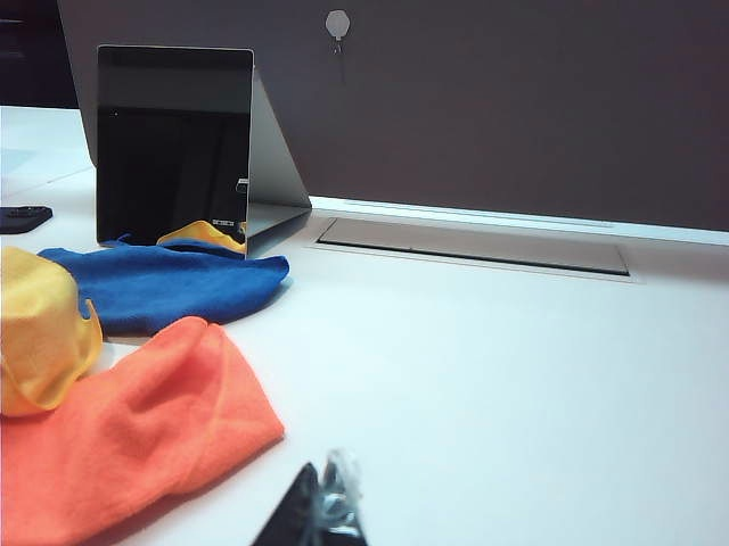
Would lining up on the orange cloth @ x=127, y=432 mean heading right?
nope
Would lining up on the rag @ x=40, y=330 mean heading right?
nope
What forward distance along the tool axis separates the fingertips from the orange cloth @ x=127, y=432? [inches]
5.5 inches
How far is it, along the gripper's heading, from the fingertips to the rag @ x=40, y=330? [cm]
21.5 centimetres
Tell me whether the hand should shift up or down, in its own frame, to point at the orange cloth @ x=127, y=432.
down
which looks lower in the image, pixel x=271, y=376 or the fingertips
the fingertips
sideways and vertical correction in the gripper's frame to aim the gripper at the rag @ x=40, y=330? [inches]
8.7 inches to the left, then 5.4 inches down
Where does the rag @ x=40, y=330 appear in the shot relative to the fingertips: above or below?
above
